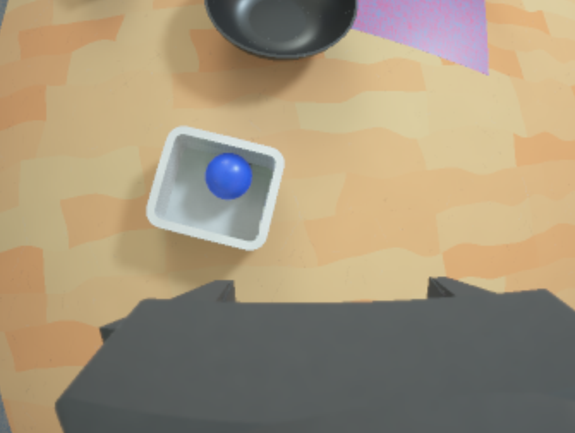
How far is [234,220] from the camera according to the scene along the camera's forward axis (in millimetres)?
362

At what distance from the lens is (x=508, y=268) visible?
1.305 feet

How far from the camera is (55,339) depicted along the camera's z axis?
1.085ft

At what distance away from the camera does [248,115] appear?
1.232 ft

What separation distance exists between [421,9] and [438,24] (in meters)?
0.031

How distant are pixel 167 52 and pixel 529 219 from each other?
0.484 m

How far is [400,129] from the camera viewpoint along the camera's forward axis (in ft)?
1.295

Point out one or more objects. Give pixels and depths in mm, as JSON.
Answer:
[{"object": "bin", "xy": [199, 205], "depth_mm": 359}, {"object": "bowl", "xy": [280, 0], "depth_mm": 388}, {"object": "ball", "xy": [229, 176], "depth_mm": 321}]

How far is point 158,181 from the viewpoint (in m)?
0.309

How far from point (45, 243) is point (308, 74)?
33.9 centimetres

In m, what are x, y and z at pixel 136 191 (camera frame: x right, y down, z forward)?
(-0.153, -0.025, 0.355)

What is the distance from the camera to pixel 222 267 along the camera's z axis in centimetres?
35.9

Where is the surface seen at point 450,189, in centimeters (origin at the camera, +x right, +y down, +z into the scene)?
(18.6, -3.0, 39.6)

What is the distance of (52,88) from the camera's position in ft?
1.154
